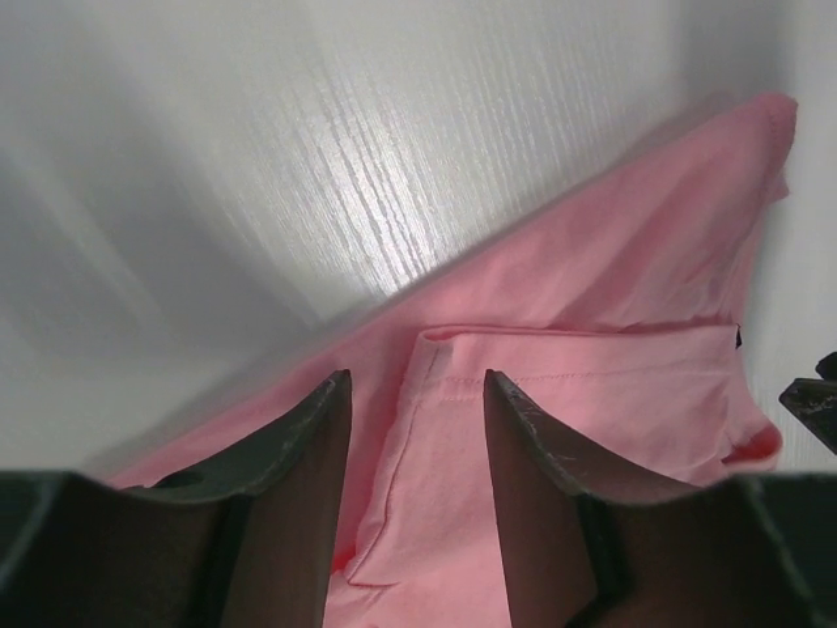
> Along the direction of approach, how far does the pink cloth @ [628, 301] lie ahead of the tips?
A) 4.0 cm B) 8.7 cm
A
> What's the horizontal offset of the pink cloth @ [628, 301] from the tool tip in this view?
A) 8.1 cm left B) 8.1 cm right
B
